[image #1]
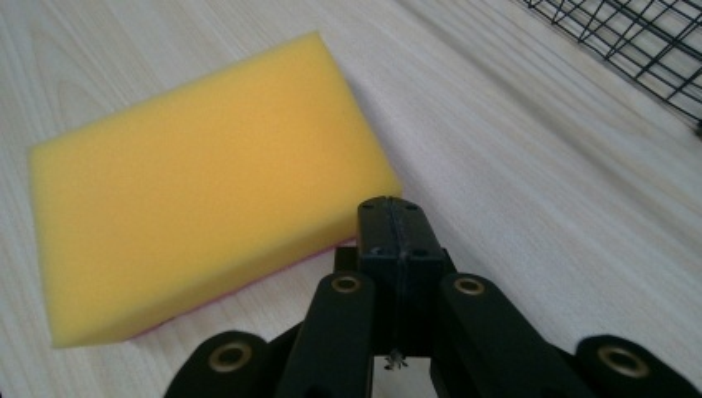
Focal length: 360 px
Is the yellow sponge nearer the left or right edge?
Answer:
Left
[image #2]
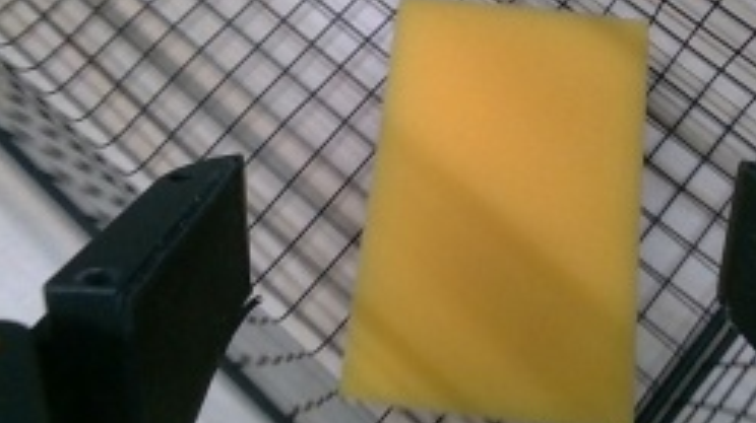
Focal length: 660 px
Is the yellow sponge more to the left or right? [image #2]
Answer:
Right
